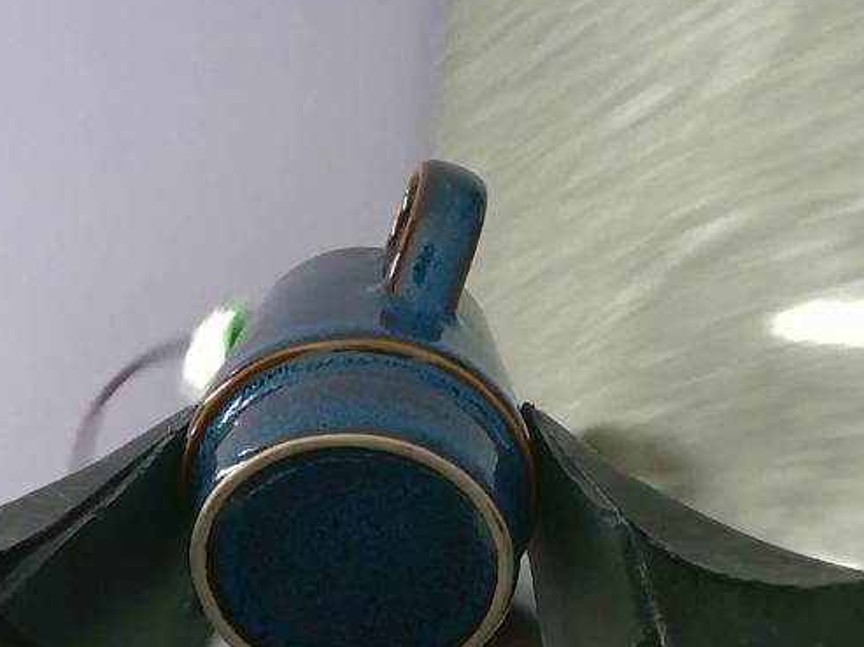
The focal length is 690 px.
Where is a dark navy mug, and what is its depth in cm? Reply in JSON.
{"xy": [358, 519], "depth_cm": 10.3}
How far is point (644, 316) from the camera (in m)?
0.545
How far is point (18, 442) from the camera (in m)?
0.724
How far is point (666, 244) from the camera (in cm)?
53.4
